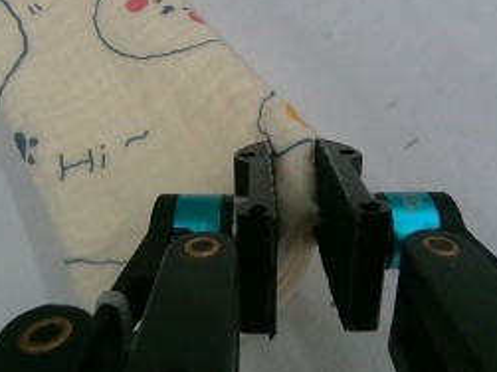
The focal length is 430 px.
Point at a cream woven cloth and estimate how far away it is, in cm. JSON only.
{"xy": [133, 103], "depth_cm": 12.2}
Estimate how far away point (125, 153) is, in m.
0.12
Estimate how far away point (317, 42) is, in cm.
15.1
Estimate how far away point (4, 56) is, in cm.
14.6
